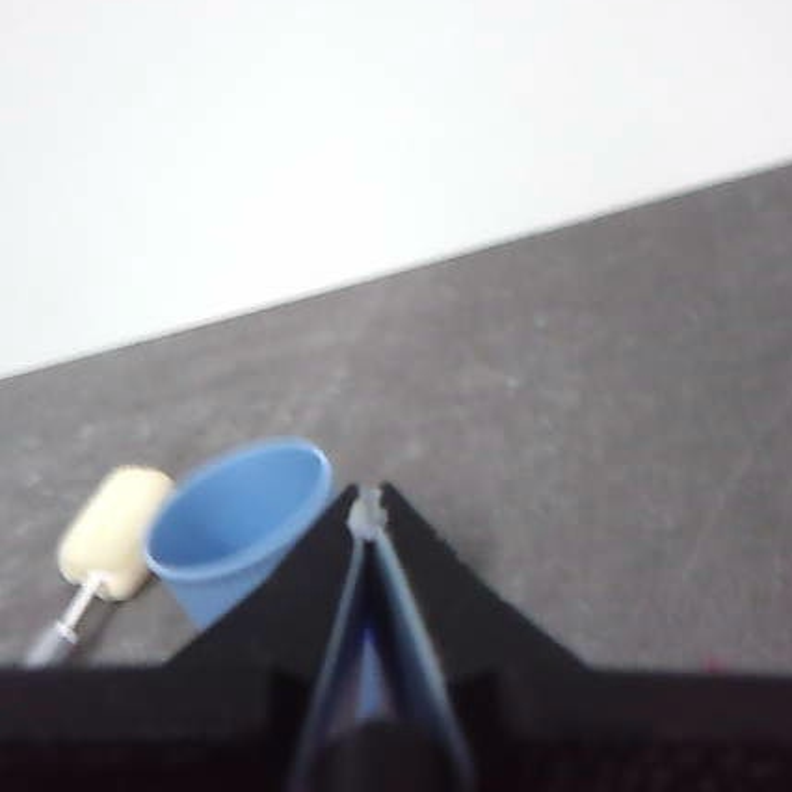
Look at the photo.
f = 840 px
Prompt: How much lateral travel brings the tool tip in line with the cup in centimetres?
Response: 6.0 cm to the left

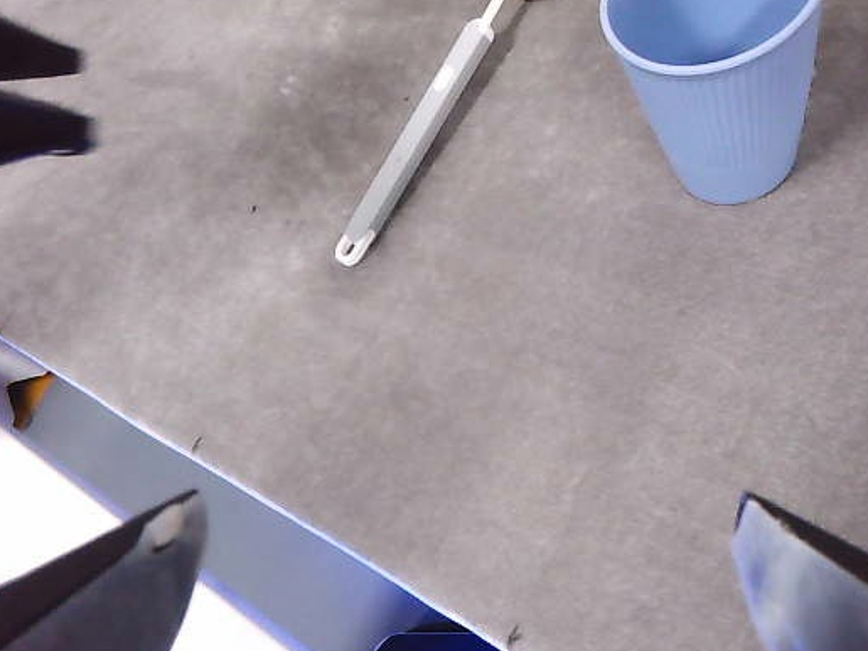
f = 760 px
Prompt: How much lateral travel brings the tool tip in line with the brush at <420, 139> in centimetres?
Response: 3.1 cm to the left

